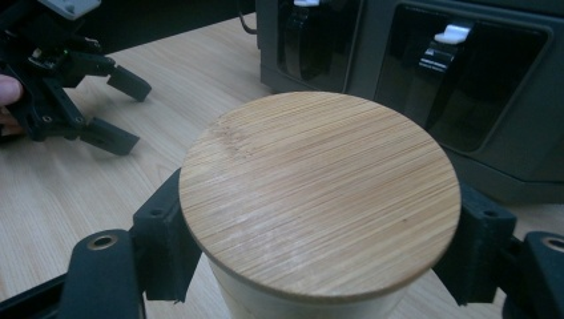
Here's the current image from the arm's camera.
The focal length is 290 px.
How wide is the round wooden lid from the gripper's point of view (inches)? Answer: 2.5
